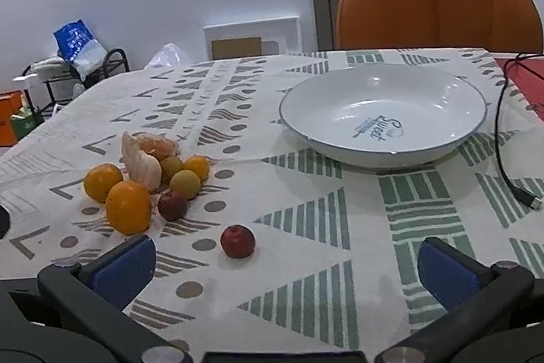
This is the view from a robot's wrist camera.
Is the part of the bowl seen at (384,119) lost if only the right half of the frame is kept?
no
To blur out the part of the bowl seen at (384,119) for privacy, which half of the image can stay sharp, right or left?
left
